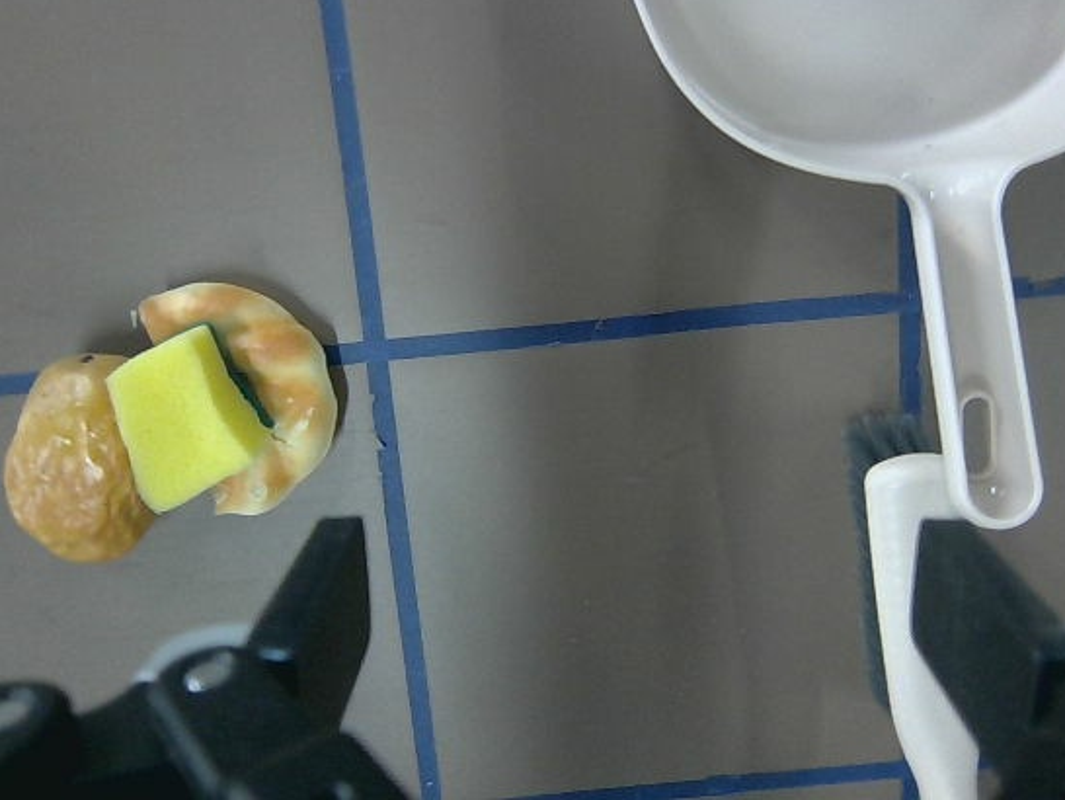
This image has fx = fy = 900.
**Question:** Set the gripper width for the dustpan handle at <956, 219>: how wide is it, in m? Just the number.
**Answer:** 0.029

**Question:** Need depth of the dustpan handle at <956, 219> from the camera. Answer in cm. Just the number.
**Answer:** 32.2

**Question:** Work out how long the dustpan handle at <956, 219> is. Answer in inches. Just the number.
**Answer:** 4.9

